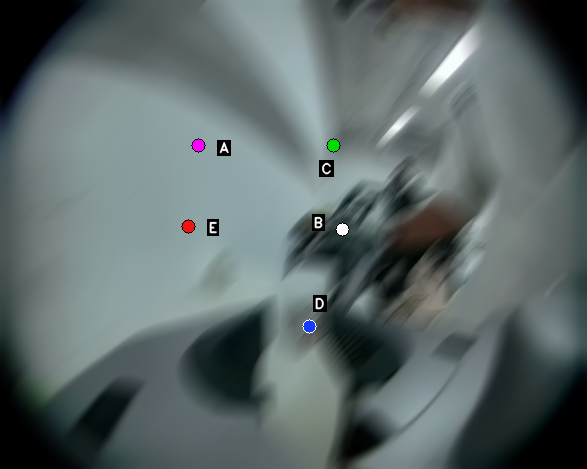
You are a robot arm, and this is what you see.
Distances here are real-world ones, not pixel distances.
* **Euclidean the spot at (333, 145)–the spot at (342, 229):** 4797 mm
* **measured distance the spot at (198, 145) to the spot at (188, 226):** 256 mm
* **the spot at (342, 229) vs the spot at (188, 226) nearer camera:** the spot at (342, 229)
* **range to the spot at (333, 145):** 3893 mm
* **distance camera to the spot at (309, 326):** 120 mm
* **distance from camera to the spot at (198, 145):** 337 mm
